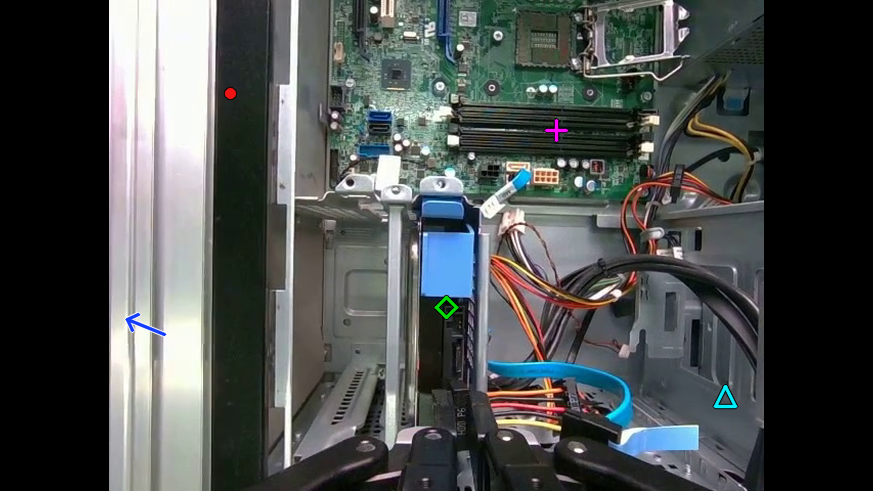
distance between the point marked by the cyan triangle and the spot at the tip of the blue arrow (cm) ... 42
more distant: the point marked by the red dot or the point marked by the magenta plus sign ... point marked by the magenta plus sign
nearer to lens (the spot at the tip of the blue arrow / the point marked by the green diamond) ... point marked by the green diamond
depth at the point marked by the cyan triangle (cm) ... 23
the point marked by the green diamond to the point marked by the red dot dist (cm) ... 11
